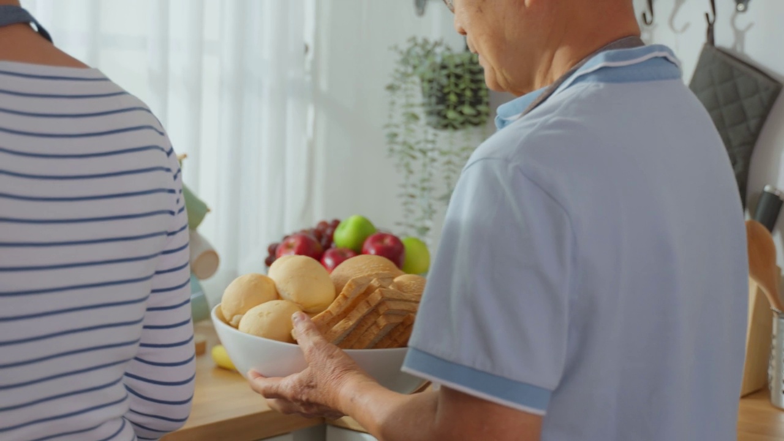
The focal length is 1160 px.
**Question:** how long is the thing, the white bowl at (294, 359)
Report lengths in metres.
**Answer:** It comes to about 0.270 metres.

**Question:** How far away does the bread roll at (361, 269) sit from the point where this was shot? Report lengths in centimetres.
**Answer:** About 172.4 centimetres from the camera.

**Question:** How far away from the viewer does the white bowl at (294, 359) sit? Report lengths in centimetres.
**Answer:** Around 151.2 centimetres.

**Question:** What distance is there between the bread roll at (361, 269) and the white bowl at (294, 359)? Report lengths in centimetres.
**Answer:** My estimate is 25.1 centimetres.

